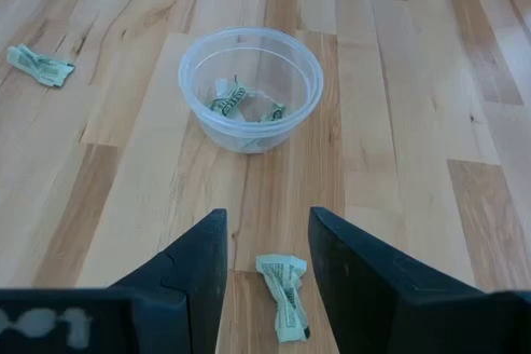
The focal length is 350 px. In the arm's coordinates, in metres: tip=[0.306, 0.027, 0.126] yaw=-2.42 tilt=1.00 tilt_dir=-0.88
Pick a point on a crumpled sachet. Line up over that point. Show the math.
Crumpled sachet: pixel (283, 297)
Going straight down, the gripper lands at: (245, 323)
Offset right in the picture ≈ 0.023 m
Offset up in the picture ≈ 0.014 m
Picture right, in the arm's axes = (cos(yaw), sin(yaw)) = (cos(-2.42), sin(-2.42)) = (-0.751, -0.661)
Picture up, in the arm's axes = (-sin(yaw), cos(yaw)) = (0.661, -0.751)
Move = offset right * picture right + offset up * picture up = 0.023 * (-0.751, -0.661) + 0.014 * (0.661, -0.751) = (-0.008, -0.026) m
Target = tip + move = (0.306, 0.027) + (-0.008, -0.026) = (0.298, 0.001) m
Distance to move = sqrt((-0.008)^2 + (-0.026)^2) = 0.027 m
Lined up before moving (within 0.02 m)? 0.027 >= 0.02, so no
